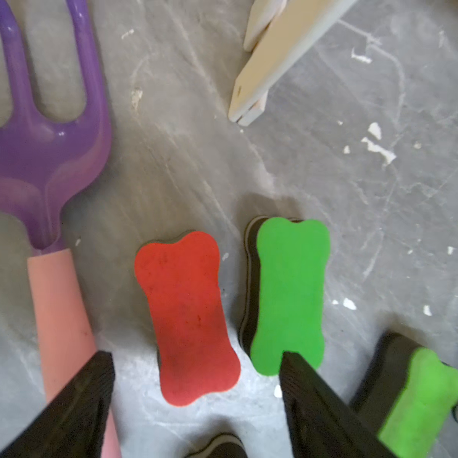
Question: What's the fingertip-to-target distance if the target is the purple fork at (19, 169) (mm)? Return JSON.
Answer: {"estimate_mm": 106}

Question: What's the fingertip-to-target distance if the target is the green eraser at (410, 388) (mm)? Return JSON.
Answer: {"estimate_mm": 123}

